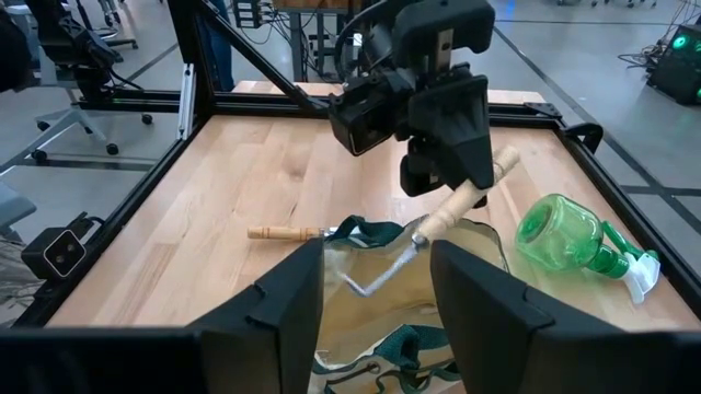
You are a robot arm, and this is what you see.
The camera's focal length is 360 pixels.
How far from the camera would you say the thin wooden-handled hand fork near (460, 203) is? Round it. 24 cm
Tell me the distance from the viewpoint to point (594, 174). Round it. 58 cm
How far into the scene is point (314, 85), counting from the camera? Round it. 86 cm
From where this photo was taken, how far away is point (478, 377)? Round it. 8 cm
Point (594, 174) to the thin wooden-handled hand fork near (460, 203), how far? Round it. 47 cm
